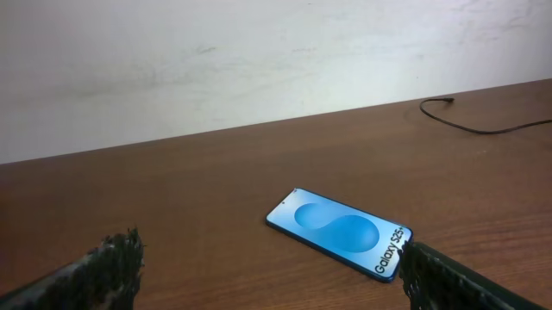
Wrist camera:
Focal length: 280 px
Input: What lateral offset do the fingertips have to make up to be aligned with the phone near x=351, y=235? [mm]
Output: 84 mm to the right
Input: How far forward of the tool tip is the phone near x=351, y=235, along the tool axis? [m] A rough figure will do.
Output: about 0.17 m
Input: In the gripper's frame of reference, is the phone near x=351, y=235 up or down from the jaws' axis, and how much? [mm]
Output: 147 mm down
